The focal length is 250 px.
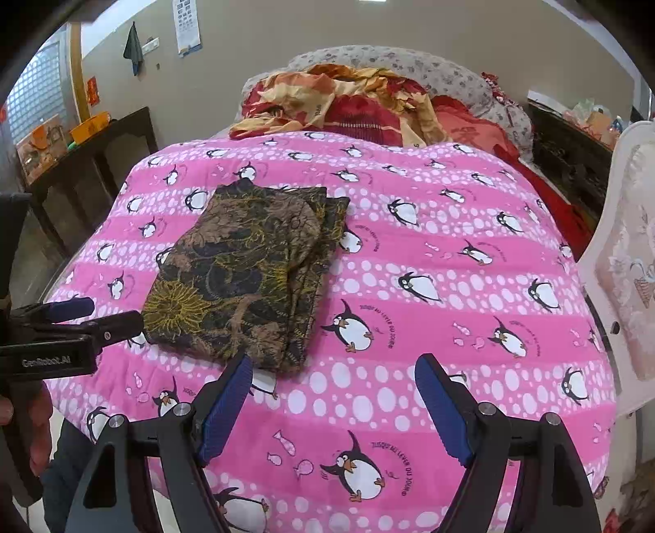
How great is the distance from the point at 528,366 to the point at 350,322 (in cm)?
21.8

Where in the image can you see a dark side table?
[98, 162]

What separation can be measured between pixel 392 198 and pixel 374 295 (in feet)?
0.630

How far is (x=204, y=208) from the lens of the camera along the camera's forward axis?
412 mm

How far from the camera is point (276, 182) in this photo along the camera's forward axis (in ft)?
1.326

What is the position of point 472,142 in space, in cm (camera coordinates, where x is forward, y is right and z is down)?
(67.7, 50.3, -52.2)

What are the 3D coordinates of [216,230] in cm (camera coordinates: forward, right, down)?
(32.9, -16.2, -8.5)

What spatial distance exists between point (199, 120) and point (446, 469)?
1.906 m

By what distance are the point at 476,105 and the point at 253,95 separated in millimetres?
888

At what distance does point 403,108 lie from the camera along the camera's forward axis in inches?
27.06

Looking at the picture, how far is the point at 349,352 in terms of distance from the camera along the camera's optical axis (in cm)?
24.2

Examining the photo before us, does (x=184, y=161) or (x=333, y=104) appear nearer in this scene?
(x=184, y=161)

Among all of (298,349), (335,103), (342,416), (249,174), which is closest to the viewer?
(342,416)

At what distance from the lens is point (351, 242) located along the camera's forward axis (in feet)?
1.110

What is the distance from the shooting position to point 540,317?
24.4 centimetres

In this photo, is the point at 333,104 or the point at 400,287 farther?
the point at 333,104

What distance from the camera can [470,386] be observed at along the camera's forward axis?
8.27 inches

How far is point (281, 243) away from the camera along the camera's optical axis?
0.958ft
